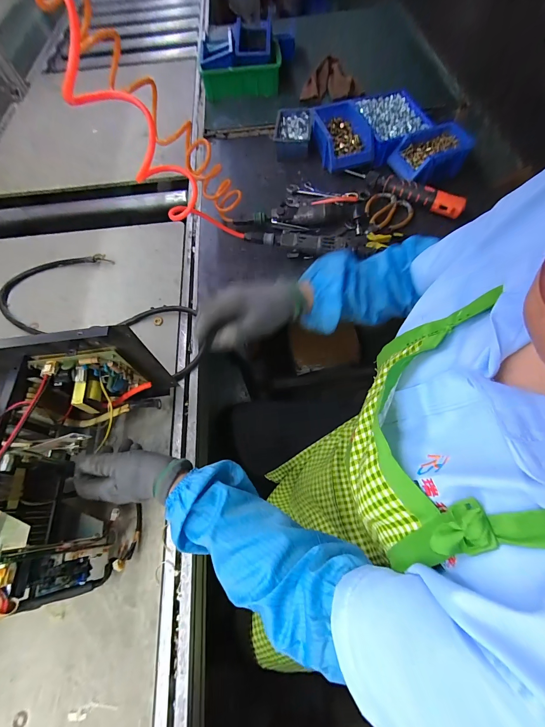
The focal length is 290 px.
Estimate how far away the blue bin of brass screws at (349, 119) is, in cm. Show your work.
Edge pixels: (335, 102), (350, 169)
True span ≈ 17.2 cm
Span in the image = √((350 − 335)² + (169 − 102)²) = 69 px
Depth = focal length × true span ÷ span in the image = 290 × 17.2 ÷ 69 = 72.3 cm
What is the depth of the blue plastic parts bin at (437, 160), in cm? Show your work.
Edge pixels: (404, 180), (459, 125)
True span ≈ 18.3 cm
Span in the image = √((459 − 404)² + (180 − 125)²) = 78 px
Depth = focal length × true span ÷ span in the image = 290 × 18.3 ÷ 78 = 68.0 cm
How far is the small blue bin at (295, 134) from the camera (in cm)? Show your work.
Edge pixels: (291, 108), (291, 159)
True span ≈ 13.7 cm
Span in the image = 159 − 108 = 51 px
Depth = focal length × true span ÷ span in the image = 290 × 13.7 ÷ 51 = 77.9 cm
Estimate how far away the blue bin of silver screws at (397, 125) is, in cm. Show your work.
Edge pixels: (363, 97), (384, 164)
True span ≈ 17.7 cm
Span in the image = √((384 − 363)² + (164 − 97)²) = 70 px
Depth = focal length × true span ÷ span in the image = 290 × 17.7 ÷ 70 = 73.3 cm
